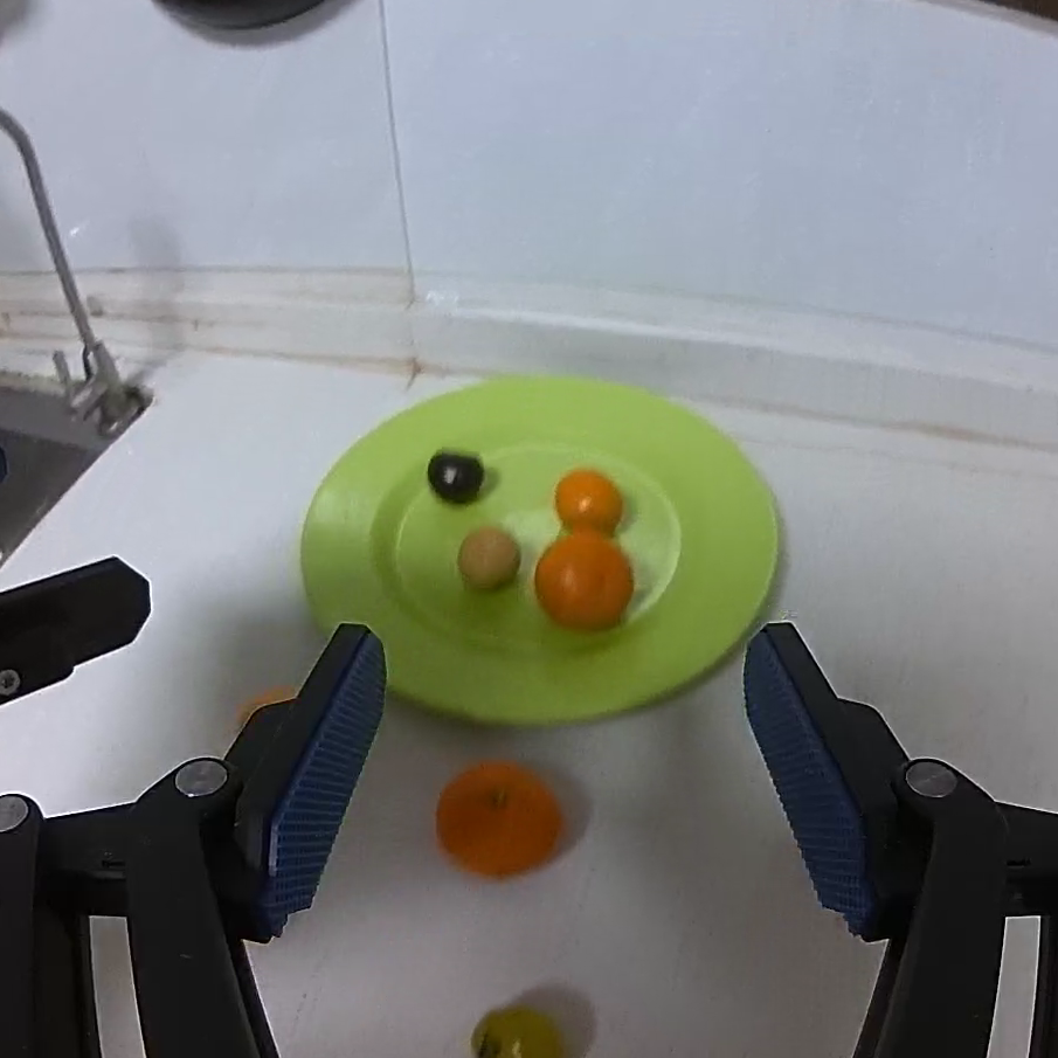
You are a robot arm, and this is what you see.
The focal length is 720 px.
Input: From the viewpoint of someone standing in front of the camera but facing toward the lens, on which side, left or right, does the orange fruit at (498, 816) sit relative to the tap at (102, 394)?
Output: Left.
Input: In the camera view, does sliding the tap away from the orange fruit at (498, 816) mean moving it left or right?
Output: Left.
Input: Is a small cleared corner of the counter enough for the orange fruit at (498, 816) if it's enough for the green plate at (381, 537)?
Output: Yes.
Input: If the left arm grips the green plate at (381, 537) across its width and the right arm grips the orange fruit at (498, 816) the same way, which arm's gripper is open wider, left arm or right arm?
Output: Left arm.
